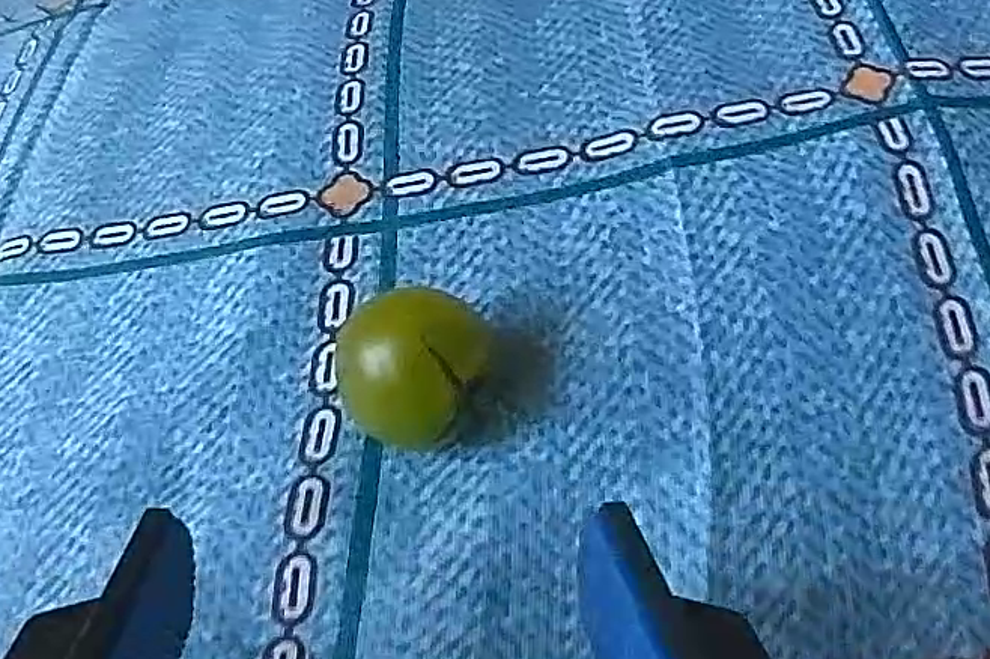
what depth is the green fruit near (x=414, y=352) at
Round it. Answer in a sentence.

Relative to the camera, the green fruit near (x=414, y=352) sits at a depth of 6 in.

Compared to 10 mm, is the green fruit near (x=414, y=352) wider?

Yes

